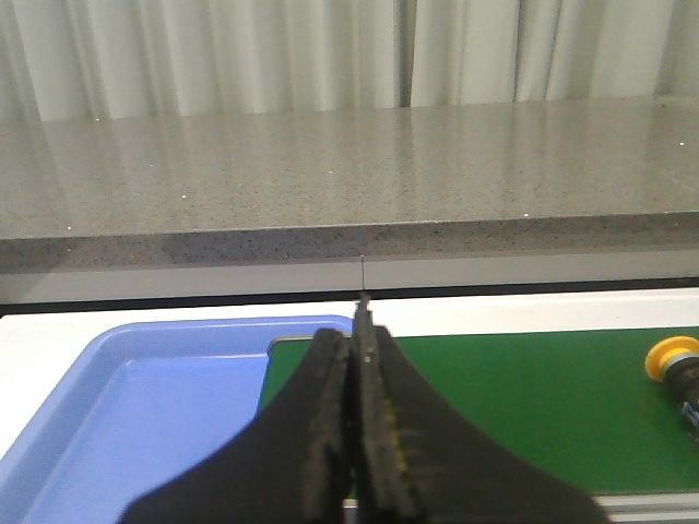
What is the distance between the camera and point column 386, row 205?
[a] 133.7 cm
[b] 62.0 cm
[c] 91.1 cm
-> b
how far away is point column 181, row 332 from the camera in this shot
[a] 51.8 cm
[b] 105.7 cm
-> a
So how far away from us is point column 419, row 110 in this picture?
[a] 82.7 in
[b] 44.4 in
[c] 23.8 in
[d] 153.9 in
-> b
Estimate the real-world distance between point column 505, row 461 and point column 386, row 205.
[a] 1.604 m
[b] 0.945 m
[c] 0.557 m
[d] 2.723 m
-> c
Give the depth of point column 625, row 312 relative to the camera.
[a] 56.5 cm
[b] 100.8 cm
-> a
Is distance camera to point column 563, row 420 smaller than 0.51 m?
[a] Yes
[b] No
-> a
